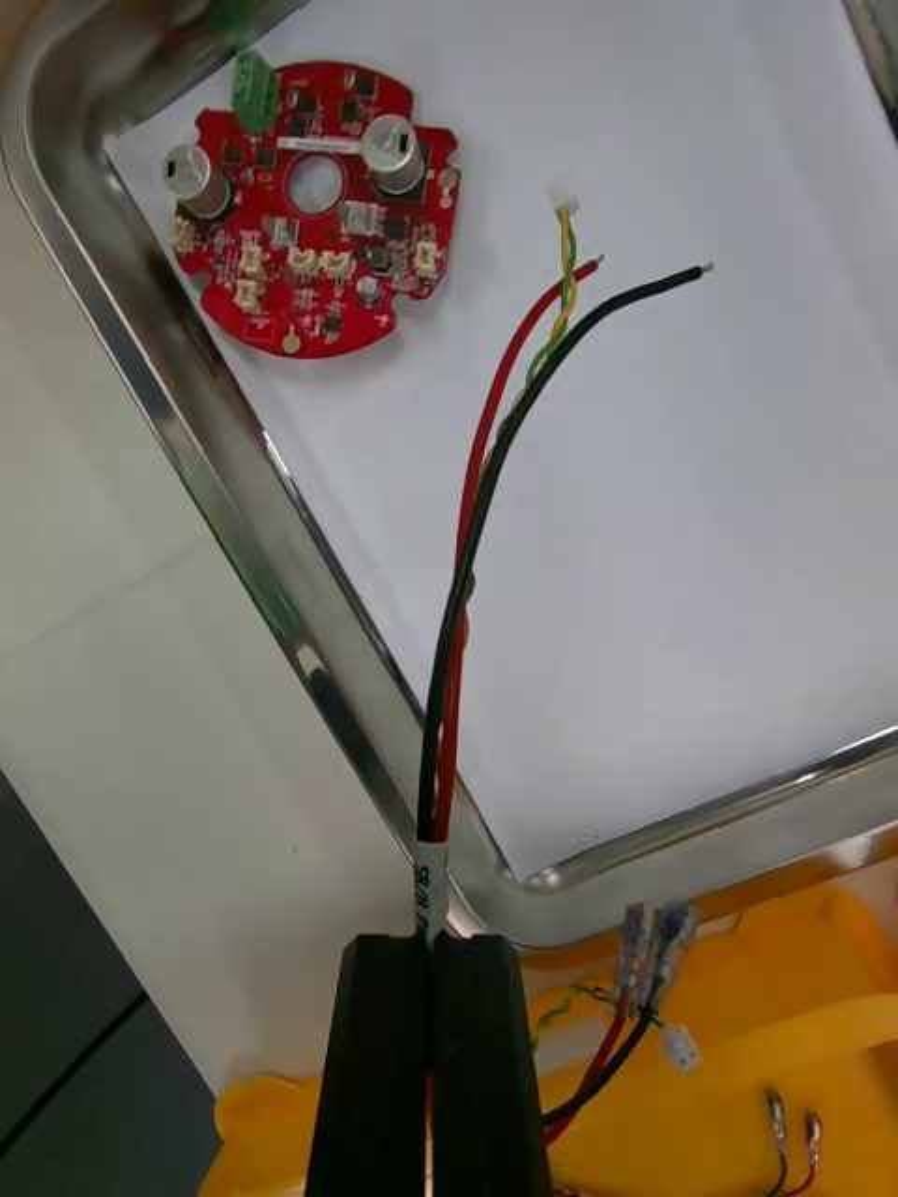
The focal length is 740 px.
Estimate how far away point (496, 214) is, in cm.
23.0
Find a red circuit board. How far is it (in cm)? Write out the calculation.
Location: (315, 206)
Edges: (284, 356), (351, 65)
Span in pixels = sqrt((351 - 284)^2 + (356 - 65)^2) = 299 px
True span: about 9.1 cm
Depth = focal length * true span / span in pixels = 740 * 9.1 / 299 = 22.5 cm
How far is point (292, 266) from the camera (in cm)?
22.7
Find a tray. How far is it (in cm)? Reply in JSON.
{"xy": [253, 562], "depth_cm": 23.9}
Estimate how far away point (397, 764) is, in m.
0.25
